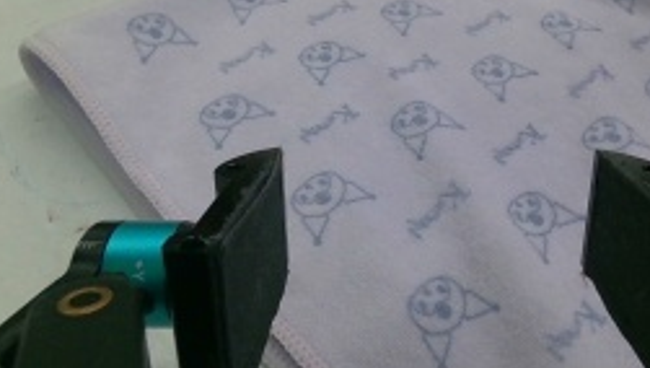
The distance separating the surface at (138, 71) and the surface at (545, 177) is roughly 7 inches.
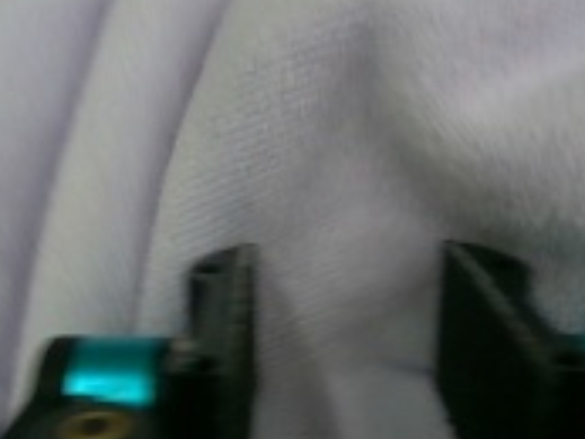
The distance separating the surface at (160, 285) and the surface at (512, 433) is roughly 3 inches.
